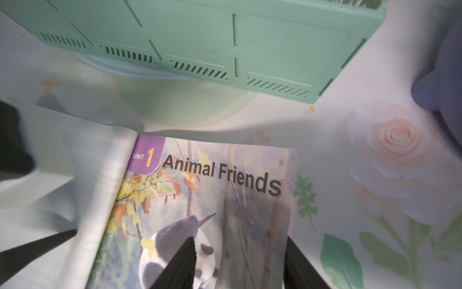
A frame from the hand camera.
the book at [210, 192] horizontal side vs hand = left
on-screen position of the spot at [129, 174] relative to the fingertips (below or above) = above
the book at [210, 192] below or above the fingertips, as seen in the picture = above
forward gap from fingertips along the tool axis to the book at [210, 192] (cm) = 5.4
